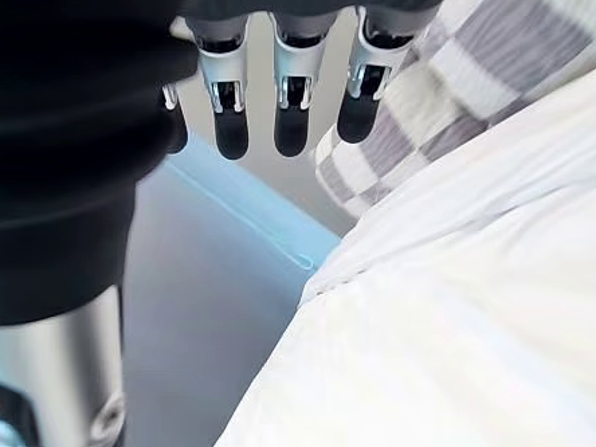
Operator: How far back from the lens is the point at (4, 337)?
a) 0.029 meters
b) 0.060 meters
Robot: b) 0.060 meters
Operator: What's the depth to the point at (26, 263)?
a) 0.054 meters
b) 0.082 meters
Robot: a) 0.054 meters
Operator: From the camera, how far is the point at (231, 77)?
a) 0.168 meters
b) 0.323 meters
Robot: a) 0.168 meters
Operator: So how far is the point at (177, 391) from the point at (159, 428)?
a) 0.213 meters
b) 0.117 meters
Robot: b) 0.117 meters
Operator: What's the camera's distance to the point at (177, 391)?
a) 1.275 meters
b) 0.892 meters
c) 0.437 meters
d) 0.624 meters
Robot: a) 1.275 meters
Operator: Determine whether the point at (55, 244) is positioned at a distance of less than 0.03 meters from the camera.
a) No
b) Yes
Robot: a) No
